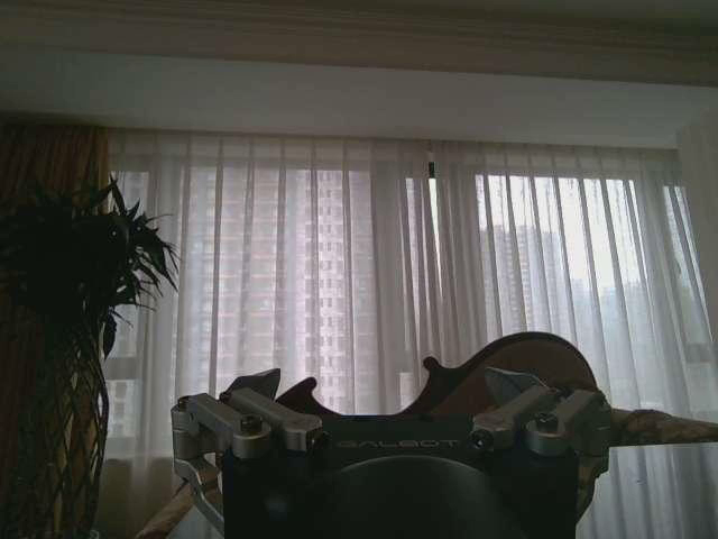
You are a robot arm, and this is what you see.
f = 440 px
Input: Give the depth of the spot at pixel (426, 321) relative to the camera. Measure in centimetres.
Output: roughly 263.4 cm
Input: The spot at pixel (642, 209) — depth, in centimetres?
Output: roughly 297.3 cm
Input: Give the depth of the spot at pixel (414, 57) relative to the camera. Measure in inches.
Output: roughly 77.3 in
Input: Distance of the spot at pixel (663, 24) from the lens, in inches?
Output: roughly 80.6 in
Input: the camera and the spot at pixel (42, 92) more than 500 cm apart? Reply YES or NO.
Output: NO
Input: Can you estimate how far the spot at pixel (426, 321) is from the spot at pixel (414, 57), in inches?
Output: roughly 56.0 in
